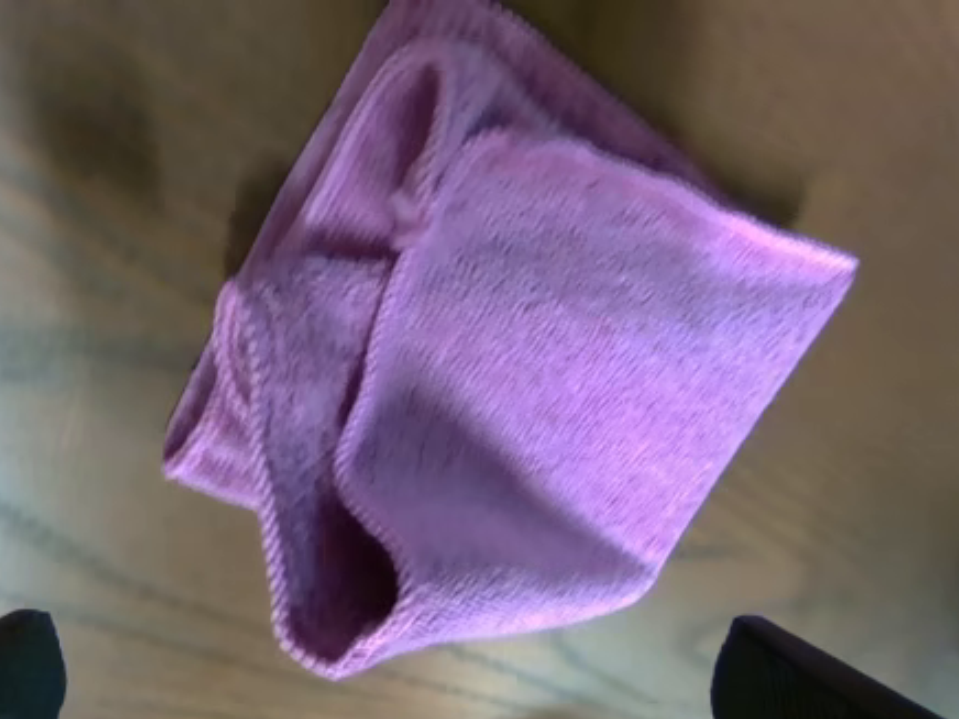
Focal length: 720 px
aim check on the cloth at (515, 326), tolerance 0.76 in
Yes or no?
No.
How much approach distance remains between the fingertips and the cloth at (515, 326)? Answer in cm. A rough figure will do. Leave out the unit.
9
